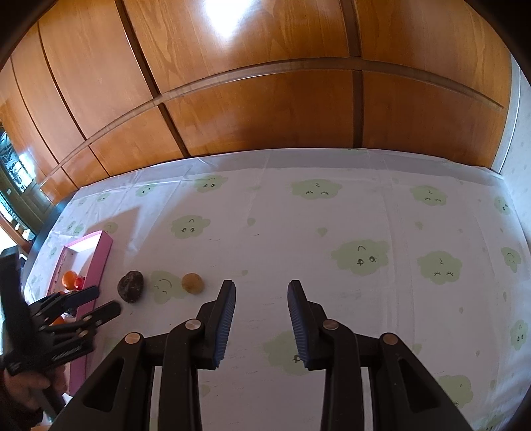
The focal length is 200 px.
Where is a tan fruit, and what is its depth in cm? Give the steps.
Position in the image: (192, 282)
Edge pixels: (181, 278), (204, 289)
Span in pixels = sqrt((204 - 181)**2 + (289 - 278)**2) = 25 px
Actual span ~ 2.8 cm
Depth = focal length * actual span / span in pixels = 200 * 2.8 / 25 = 22.4 cm
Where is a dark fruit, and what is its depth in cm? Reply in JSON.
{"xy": [132, 286], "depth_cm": 21.3}
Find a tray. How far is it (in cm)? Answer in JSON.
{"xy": [100, 262], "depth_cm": 26.4}
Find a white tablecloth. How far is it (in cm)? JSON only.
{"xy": [365, 215], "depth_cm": 23.2}
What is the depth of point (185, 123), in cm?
37.2
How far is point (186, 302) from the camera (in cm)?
21.4
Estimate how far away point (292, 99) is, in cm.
29.6
